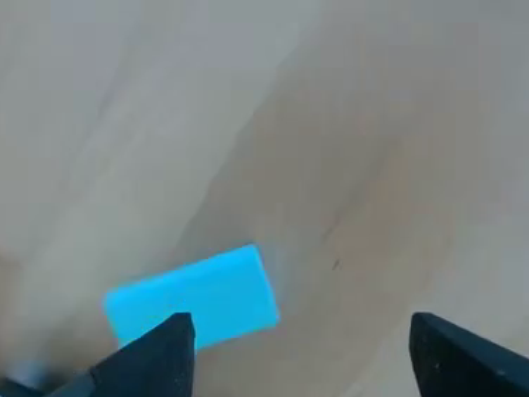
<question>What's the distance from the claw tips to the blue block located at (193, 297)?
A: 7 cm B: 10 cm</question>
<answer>A</answer>
